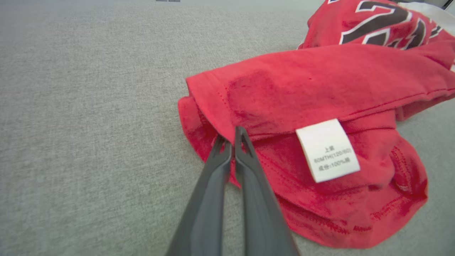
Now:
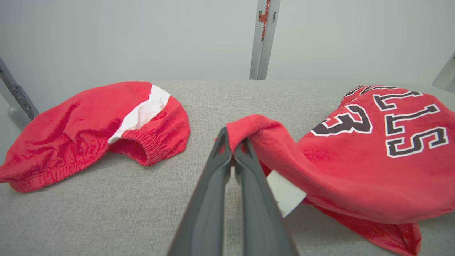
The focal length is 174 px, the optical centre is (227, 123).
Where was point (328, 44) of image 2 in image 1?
out of view
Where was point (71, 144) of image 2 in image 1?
out of view
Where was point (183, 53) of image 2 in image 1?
out of view
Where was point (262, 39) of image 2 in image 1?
out of view
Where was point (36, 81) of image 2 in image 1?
out of view
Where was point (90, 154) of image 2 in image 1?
out of view
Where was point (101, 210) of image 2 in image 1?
out of view
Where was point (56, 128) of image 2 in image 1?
out of view
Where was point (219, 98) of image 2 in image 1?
[49, 25]
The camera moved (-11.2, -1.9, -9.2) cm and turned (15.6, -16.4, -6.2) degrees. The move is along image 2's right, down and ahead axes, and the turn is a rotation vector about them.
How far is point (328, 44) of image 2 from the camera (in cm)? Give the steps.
Same point in image 1: out of view, so can't triangulate
Depth ≈ 69.5 cm
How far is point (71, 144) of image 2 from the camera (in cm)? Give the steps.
Same point in image 1: out of view, so can't triangulate
Depth ≈ 21.5 cm
